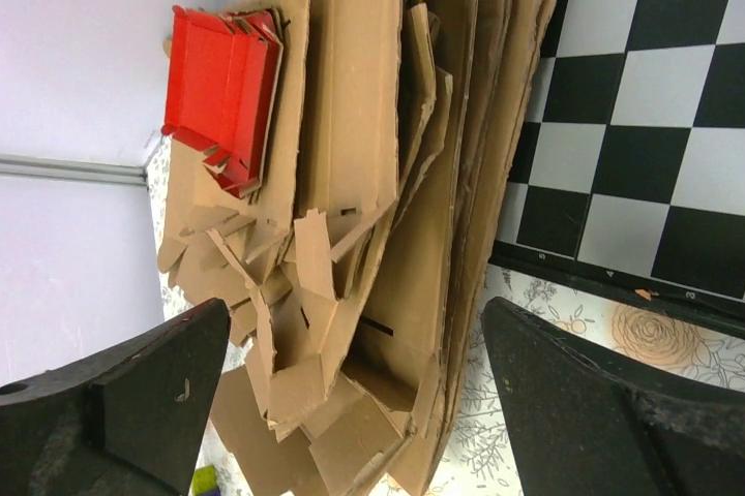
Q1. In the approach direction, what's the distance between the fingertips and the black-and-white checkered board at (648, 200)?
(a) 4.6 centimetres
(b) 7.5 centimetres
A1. b

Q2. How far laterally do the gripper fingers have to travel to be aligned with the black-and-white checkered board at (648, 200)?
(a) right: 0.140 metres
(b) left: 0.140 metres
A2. a

